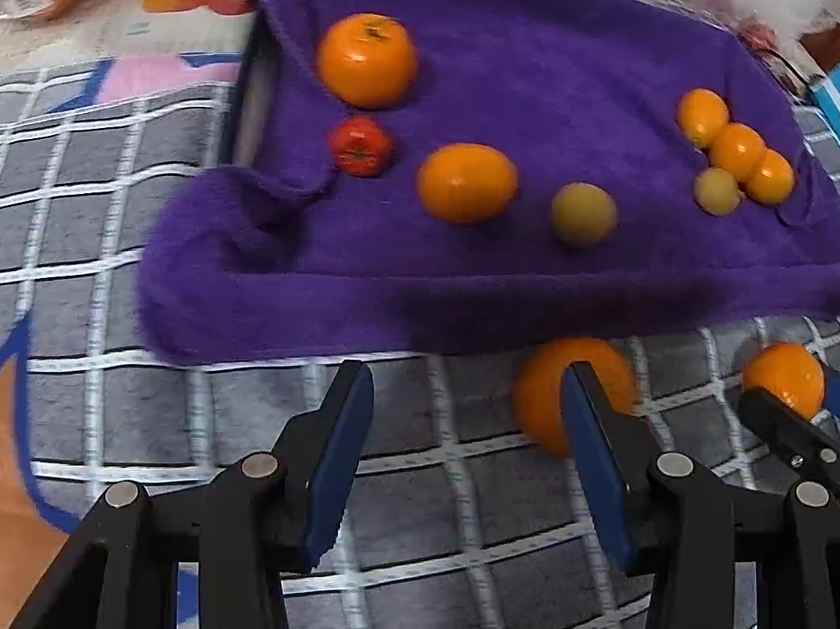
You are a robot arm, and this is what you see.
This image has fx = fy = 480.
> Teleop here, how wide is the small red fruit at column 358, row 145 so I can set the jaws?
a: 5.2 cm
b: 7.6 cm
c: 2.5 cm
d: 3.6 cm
c
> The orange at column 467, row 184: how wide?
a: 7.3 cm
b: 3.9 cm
b
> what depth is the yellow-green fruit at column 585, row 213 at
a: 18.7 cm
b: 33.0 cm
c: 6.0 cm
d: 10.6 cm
a
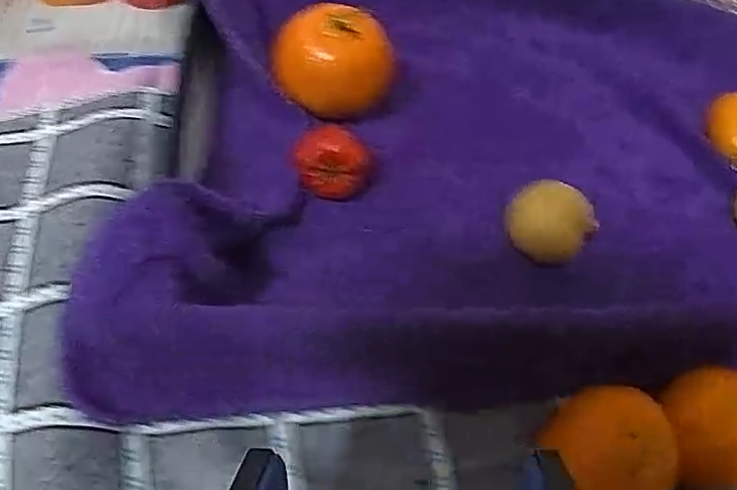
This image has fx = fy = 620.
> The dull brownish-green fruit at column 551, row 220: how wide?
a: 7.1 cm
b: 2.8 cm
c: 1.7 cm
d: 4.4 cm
b
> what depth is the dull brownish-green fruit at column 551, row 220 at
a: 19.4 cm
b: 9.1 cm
a
